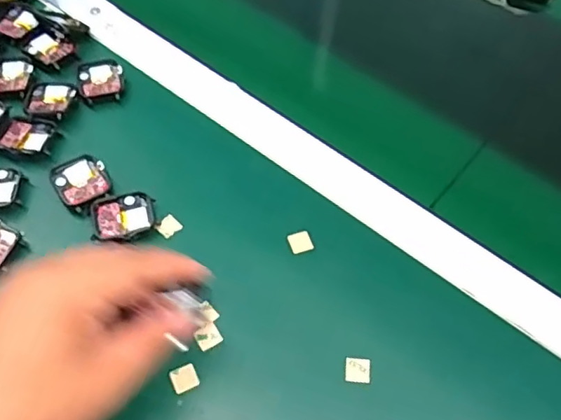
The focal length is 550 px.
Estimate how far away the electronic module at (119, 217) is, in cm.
40.2
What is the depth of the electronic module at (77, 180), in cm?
41.3
